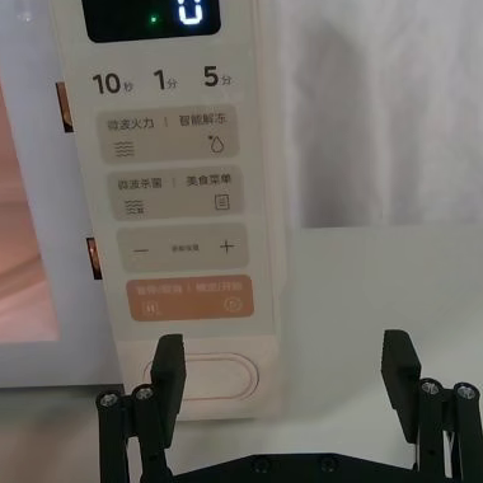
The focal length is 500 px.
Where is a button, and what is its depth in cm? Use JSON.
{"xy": [179, 247], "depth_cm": 22.8}
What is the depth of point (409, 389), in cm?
14.9
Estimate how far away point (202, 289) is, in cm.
23.5
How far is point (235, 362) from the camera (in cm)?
25.0
